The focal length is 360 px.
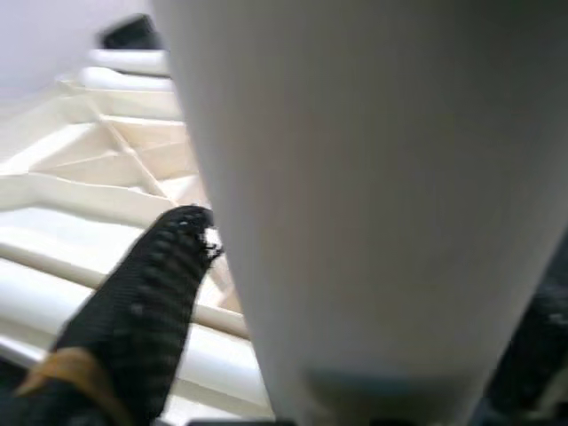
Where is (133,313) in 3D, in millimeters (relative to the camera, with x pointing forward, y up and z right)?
(62, -18, -26)

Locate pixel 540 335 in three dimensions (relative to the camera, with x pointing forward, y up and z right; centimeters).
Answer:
(6.1, -2.1, 4.3)

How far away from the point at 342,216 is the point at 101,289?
0.157 feet

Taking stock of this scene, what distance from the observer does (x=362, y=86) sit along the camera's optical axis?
3.7 cm

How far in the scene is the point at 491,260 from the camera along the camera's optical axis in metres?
0.050

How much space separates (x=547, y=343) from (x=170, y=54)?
0.074m

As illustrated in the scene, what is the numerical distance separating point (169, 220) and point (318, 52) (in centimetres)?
5.8

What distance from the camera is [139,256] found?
0.071 m

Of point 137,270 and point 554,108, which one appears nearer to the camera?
point 554,108

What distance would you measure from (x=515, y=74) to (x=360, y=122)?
16 millimetres

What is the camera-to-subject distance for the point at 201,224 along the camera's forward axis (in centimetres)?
8.7

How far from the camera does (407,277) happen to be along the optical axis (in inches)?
1.96

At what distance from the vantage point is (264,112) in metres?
0.042

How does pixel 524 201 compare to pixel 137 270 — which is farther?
pixel 137 270

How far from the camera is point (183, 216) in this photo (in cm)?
8.5

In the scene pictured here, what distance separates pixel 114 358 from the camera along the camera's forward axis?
6.0 centimetres

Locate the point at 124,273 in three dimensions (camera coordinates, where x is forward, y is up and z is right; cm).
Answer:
(6.8, -1.2, -3.0)

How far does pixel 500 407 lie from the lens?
67 mm

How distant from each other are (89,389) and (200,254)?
0.114 feet

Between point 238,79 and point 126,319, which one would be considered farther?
point 126,319

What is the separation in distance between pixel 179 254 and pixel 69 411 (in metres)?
0.033
